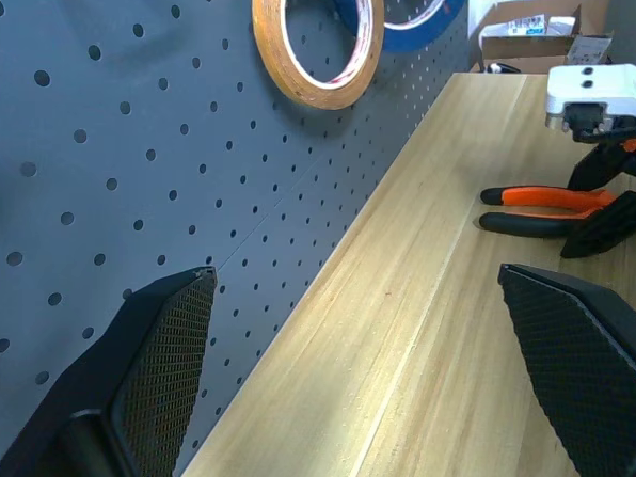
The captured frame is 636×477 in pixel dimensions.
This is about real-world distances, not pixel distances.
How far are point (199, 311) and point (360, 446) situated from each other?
0.647 feet

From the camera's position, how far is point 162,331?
7.4 cm

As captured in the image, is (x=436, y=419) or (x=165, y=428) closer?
(x=165, y=428)

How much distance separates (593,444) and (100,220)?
18.2cm

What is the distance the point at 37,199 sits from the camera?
0.16 metres

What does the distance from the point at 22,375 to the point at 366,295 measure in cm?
22.7

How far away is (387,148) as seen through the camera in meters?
0.43

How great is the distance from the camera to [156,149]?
196 mm

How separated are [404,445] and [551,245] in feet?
0.66

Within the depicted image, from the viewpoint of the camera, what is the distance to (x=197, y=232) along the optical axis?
22.8 centimetres

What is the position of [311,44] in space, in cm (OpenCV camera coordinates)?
(-0.5, -13.0, 28.1)

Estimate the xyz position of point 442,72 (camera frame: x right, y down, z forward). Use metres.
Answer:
(0.159, -0.213, 0.533)

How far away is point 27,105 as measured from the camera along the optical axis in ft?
0.48

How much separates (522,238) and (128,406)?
0.35 meters

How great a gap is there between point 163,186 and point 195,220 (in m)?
0.03

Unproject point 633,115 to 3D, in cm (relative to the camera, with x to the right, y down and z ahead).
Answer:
(19.9, -7.8, 25.9)

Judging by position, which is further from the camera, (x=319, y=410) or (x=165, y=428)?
(x=319, y=410)

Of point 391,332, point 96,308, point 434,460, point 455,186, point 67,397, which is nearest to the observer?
point 67,397

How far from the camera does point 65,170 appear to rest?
0.533ft

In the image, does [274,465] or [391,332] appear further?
[391,332]

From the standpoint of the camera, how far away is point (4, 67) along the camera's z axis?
139 mm

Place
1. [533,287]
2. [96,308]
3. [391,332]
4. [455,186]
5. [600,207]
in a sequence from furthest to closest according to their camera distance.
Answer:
[455,186] > [600,207] > [391,332] > [96,308] > [533,287]

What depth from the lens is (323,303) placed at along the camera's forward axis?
332 mm
